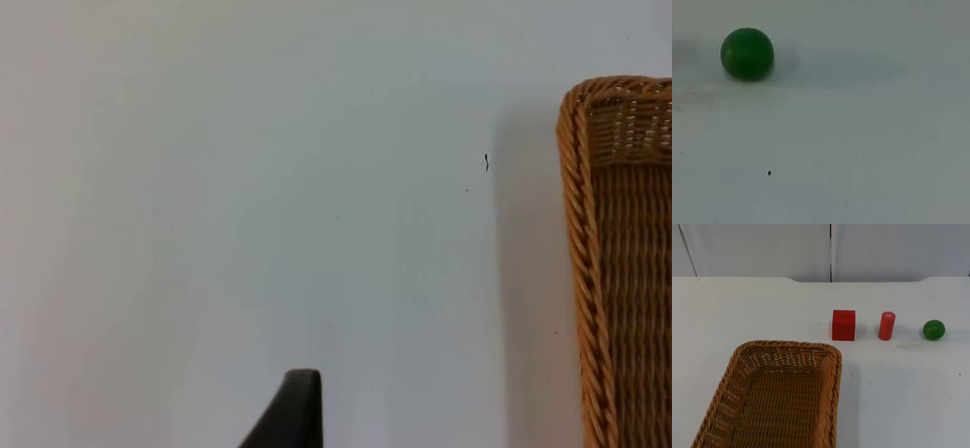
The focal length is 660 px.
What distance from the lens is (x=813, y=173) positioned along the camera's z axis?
491 mm

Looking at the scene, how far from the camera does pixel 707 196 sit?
1.571ft

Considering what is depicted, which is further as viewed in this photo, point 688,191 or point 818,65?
point 818,65

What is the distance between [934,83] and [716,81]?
0.603 ft

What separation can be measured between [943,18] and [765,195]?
249 mm

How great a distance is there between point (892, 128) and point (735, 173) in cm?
12.9

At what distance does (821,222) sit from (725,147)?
0.10m

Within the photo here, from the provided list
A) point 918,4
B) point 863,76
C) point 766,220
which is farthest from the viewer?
point 918,4

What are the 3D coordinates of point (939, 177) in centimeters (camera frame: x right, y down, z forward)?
(8.7, 4.8, 48.6)

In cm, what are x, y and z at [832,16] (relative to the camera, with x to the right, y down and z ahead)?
(1.0, -8.8, 61.6)

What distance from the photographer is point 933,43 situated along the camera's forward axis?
58.7 centimetres

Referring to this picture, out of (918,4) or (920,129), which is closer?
(920,129)

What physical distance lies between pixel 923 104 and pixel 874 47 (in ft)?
0.26

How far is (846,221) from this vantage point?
0.46m

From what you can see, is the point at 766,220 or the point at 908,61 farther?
the point at 908,61

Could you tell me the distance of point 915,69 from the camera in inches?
22.24

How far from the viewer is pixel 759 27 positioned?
0.61 metres

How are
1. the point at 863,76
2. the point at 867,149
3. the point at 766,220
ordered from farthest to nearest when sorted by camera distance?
the point at 863,76, the point at 867,149, the point at 766,220

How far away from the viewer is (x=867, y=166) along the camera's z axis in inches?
19.47

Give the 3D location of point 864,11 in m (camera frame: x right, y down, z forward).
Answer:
(0.040, -0.093, 0.620)

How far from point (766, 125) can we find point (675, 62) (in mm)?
113

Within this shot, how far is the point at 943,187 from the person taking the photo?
1.571 ft

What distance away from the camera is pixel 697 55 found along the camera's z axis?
584mm
